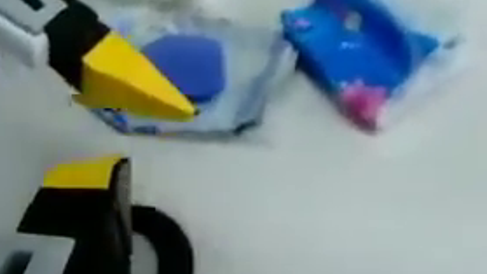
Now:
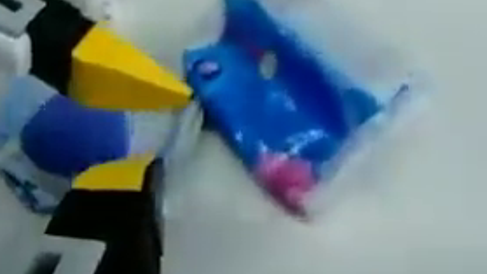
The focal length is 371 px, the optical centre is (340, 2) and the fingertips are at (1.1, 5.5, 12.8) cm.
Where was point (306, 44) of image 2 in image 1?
[385, 3]
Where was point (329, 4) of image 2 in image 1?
out of view
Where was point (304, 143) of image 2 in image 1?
[377, 76]
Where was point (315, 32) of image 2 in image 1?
out of view
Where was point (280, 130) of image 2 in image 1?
[357, 68]
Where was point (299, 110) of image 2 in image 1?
[374, 53]
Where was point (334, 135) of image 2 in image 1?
[400, 71]
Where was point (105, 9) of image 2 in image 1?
out of view
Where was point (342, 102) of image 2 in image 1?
[410, 45]
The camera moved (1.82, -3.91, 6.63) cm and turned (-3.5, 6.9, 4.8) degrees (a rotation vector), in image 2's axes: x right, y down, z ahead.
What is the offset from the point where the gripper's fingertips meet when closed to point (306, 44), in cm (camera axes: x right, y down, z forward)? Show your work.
In image 1: (385, 3)
Lens distortion: small
With the camera's turn undone = (385, 3) rotated by (3.5, -6.9, -4.8) degrees = (339, -21)
Disparity in y = -21 - 44 = -65 px
Pixels from centre = -21 - 2 = -23 px
Depth = (focal length × move down - pixels from centre × move ahead) / disparity = (371 × (-3.91) - (-23) × 6.63) / (-65) = (-1450.61 - (-152.49)) / (-65) = -1298.12 / (-65) = 20.0 cm
Right of the camera = (x - centre x) × depth / focal length = (306 - 340) × 20.0 / 371 = -1.8 cm
Down from the camera = (y - centre y) × depth / focal length = (44 - 2) × 20.0 / 371 = 2.3 cm
Offset = (right, down, depth) - fingertips = (-1.8, 2.3, 20.0) - (1.1, 5.5, 12.8) = (-2.9, -3.2, 7.2) cm
Is that point where the fingertips would close? no
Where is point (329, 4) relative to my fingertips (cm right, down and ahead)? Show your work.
In image 1: out of view, so can't triangulate
Depth by eye ≈ 20.8 cm
Right of the camera = (x - centre x) × depth / focal length = (329 - 340) × 20.8 / 371 = -0.6 cm
Down from the camera = (y - centre y) × depth / focal length = (4 - 2) × 20.8 / 371 = 0.1 cm
Offset = (right, down, depth) - fingertips = (-0.6, 0.1, 20.8) - (1.1, 5.5, 12.8) = (-1.7, -5.4, 8.0) cm
Is that point where the fingertips would close? no
